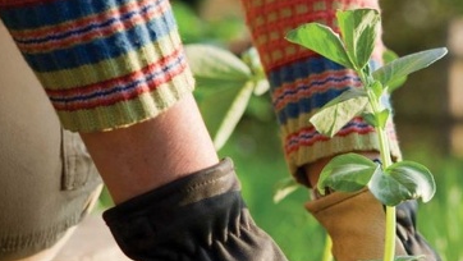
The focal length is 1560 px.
Q1. From this vantage point, how far off is pixel (32, 117)? Use metres. No need to be exact. Return JSON.
A1. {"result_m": 1.17}

Q2. Looking at this photo, what's the depth of the plant stem at (388, 229)? Use metres. No need to be exact. Return JSON.
A2. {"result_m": 0.99}

Q3. what is distance of the glove cuff at (178, 214) to the camera
Use metres. No need to be exact. Return JSON.
A3. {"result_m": 0.92}

Q4. Is the young plant at (358, 165) less than 0.5 m away from where the picture was taken? Return JSON.
A4. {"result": false}

Q5. depth from camera for pixel (127, 88)
Use metres. No need to be exact. Return JSON.
A5. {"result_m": 0.92}

Q6. What's the distance between the young plant at (358, 165) and the glove cuff at (178, 214)? Use metres. No need to be exact. Return JSON.
A6. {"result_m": 0.12}

Q7. Based on this photo, what's the distance between the plant stem at (388, 229) and pixel (179, 147)? Use metres. No need to be exact. Return JSON.
A7. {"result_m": 0.15}

